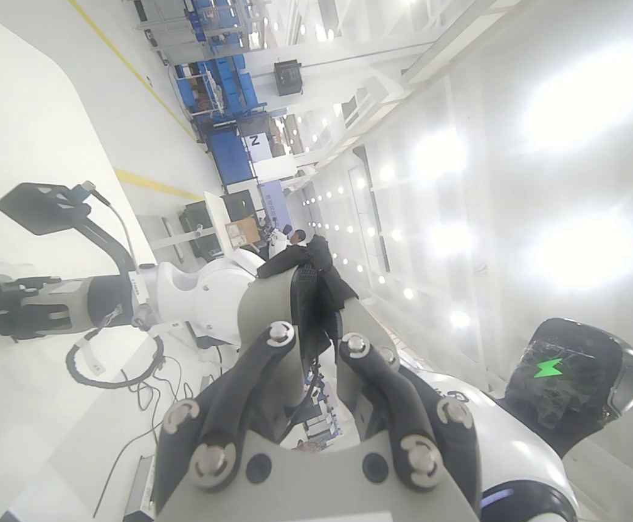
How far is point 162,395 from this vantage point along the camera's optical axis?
175.7 centimetres

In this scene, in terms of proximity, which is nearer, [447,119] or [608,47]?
[608,47]

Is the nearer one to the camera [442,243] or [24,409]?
[24,409]

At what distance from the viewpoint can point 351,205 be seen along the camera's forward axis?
757.0 centimetres

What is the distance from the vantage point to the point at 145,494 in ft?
4.067

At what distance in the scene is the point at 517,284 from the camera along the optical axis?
3957mm

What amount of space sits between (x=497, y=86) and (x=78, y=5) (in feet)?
15.756

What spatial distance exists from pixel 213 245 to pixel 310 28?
5.199 meters

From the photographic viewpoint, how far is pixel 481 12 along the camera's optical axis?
12.453 feet

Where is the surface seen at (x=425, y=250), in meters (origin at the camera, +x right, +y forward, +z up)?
(2.310, 5.620, 0.193)

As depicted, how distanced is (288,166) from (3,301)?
7.017 meters

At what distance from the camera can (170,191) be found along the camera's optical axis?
10.477 feet

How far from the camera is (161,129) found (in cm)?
361.4

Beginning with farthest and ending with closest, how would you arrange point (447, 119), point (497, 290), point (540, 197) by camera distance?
1. point (447, 119)
2. point (497, 290)
3. point (540, 197)

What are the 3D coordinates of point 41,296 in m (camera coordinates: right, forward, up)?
(-0.252, 0.256, -0.034)

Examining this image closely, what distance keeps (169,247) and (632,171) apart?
4707 mm

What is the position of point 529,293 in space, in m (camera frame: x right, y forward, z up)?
(3.095, 3.800, -0.489)

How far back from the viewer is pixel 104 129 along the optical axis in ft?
7.193

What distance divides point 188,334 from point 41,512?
6.359 ft

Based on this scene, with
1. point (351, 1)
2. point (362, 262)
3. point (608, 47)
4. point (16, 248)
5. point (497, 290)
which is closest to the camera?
point (16, 248)

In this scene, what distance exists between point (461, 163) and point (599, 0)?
2.078 m

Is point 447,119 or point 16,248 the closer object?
point 16,248

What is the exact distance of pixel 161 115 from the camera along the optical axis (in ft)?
12.614
